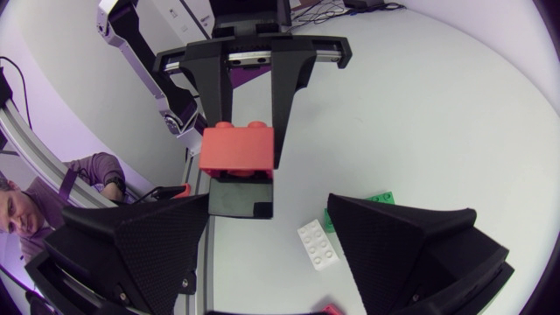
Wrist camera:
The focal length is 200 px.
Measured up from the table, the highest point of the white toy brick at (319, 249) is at 2.1 cm.
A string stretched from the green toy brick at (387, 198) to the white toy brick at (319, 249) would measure 10.7 cm.
